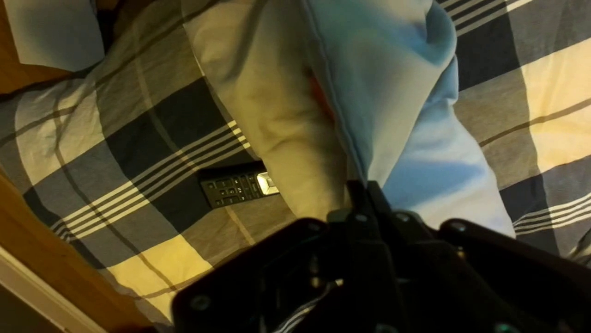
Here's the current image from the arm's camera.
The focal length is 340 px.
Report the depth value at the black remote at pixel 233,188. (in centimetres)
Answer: 42.3 cm
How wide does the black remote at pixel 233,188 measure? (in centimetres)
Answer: 4.9 cm
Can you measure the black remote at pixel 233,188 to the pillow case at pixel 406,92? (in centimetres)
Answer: 28.9 cm
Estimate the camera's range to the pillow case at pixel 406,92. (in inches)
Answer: 7.0 in
